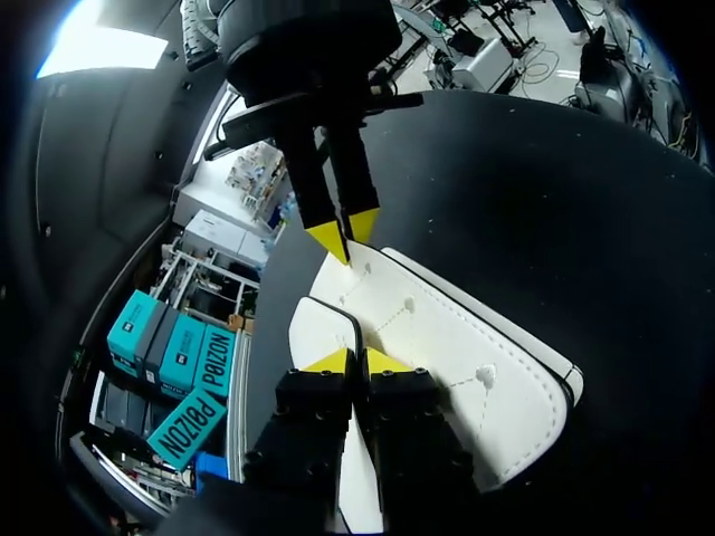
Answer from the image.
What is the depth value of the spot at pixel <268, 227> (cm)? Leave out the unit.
477.6
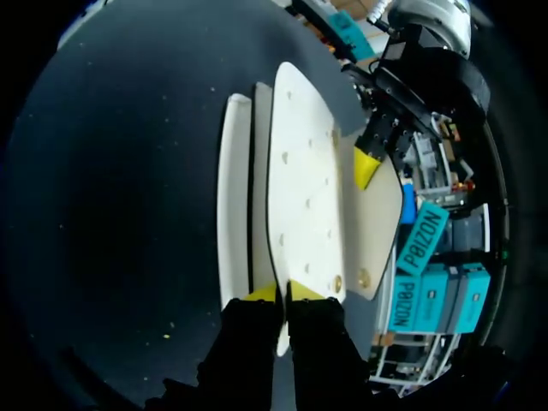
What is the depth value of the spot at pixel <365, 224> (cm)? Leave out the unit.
16.6
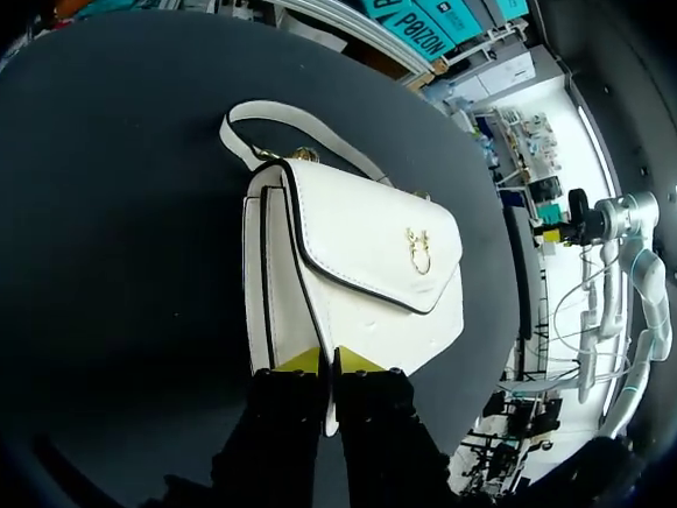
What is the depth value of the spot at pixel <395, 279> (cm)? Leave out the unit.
13.3
